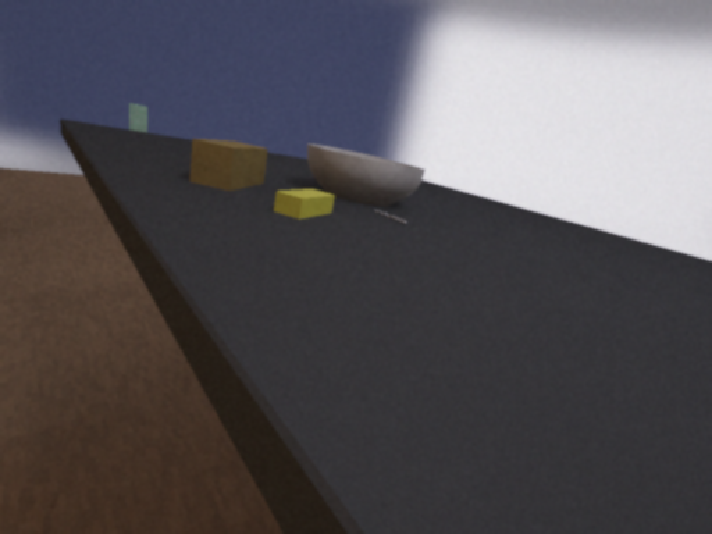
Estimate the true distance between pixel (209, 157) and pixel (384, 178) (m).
0.202 m
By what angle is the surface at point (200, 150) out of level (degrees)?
90°
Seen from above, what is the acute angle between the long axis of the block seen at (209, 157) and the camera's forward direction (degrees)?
3°
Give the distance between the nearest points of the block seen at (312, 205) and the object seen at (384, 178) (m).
0.074 m
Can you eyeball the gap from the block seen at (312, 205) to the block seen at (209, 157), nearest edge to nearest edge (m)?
0.075 m
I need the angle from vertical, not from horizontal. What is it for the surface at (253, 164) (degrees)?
0°
